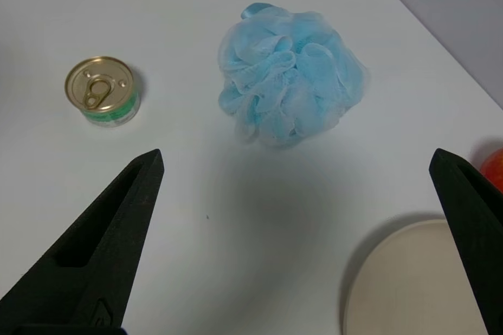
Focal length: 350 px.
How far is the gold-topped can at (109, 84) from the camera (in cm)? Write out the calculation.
Actual size ≈ 6.4 cm
Opposite edges: (82, 112), (128, 67)
Apparent size = √((128 - 82)² + (112 - 67)²) = 64 px
Distance from the camera = focal length · actual size / apparent size = 350 · 6.4 / 64 = 35.0 cm
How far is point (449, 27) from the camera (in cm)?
46.6
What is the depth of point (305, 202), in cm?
37.7
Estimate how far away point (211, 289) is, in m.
0.331
